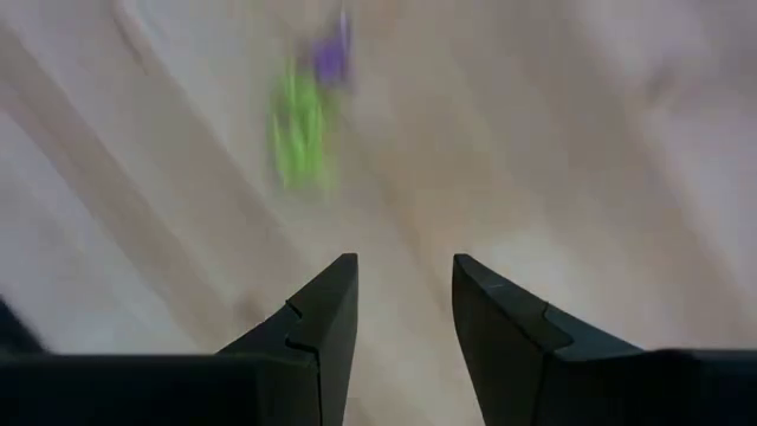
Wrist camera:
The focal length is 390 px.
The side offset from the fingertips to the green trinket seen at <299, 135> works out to 1.6 inches left.
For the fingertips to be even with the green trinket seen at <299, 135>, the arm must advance 1.9 inches.
